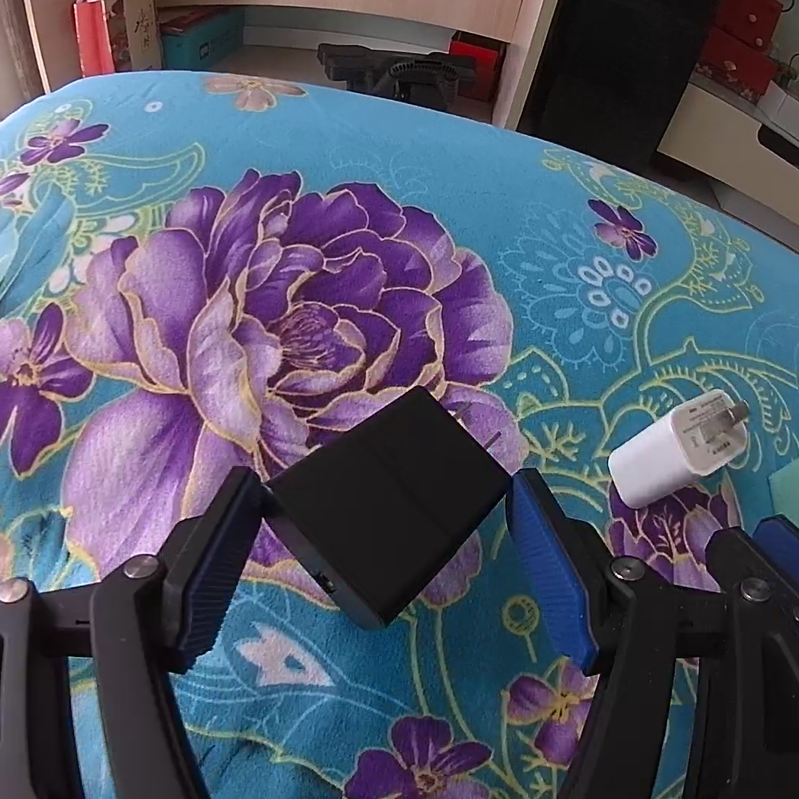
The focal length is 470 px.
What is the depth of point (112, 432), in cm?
14.5
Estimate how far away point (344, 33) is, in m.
1.242
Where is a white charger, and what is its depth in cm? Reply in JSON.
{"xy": [686, 444], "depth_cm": 13.0}
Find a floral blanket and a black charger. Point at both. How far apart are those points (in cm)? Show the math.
Floral blanket: at (160, 283), depth ~ 18.5 cm
Black charger: at (376, 510), depth ~ 9.8 cm
Offset in the image plane ~ 11.3 cm
Depth offset = 18.5 - 9.8 = 8.7 cm
Distance = sqrt(offset in the image plane**2 + depth offset**2) = sqrt(11.3**2 + 8.7**2) = 14.3 cm
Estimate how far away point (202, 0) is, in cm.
105.6
